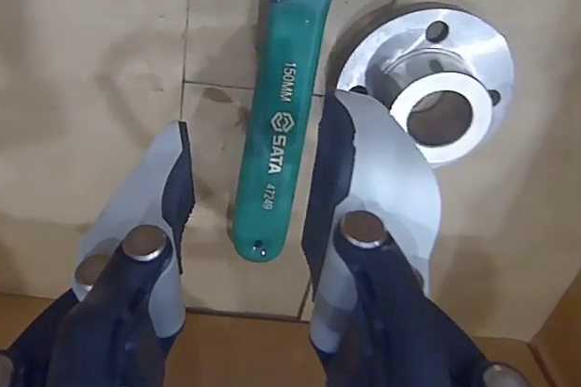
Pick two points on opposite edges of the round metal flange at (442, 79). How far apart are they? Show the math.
True size ≈ 4.8 cm
Edges: (376, 25), (497, 124)
Size in the image = √((497 − 376)² + (124 − 25)²) = 156 px
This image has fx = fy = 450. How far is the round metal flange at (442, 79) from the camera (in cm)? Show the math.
Depth = focal length × true size ÷ size in the image = 450 × 4.8 ÷ 156 = 13.8 cm
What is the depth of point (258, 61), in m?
0.146
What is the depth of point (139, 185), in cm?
10.2
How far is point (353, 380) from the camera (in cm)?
7.4
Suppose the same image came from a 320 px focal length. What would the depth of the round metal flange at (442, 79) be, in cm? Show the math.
Depth = focal length × true size ÷ size in the image = 320 × 4.8 ÷ 156 = 9.8 cm
